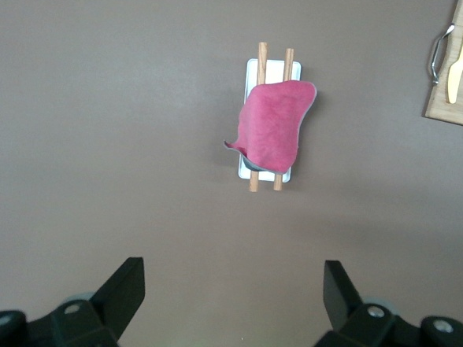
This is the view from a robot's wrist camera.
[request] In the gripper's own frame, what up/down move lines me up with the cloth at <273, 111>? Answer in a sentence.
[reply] In the gripper frame, the vertical correction needed to align with the cloth at <273, 111> is 0.114 m up.
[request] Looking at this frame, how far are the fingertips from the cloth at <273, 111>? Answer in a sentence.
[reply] Measured from the fingertips, the cloth at <273, 111> is 0.365 m away.
